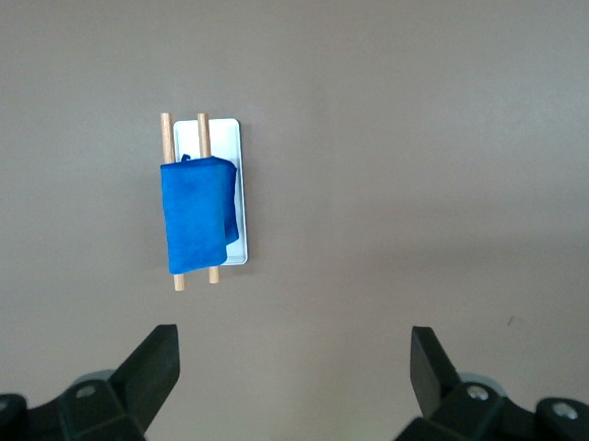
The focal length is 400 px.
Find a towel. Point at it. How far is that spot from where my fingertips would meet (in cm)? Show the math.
Where the fingertips would meet: pixel (294, 350), depth ~ 16.4 cm
Towel: pixel (197, 186), depth ~ 52.9 cm
Forward = object depth - fingertip depth = 52.9 - 16.4 = 36.5 cm
Right of the fingertips ~ -15.3 cm
Down from the fingertips ~ -8.2 cm
Straight-line distance = sqrt(forward**2 + right**2 + down**2) = sqrt(36.5**2 + (-15.3)**2 + (-8.2)**2) = 40.4 cm
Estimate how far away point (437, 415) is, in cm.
9.6
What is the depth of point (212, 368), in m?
0.68
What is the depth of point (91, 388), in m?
0.11
